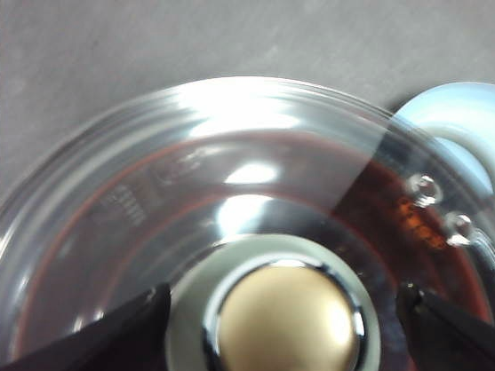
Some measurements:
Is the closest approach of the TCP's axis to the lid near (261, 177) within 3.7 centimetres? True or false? true
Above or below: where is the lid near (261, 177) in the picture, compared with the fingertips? above
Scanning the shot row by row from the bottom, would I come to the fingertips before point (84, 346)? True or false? false
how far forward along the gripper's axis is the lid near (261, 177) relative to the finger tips 95 millimetres
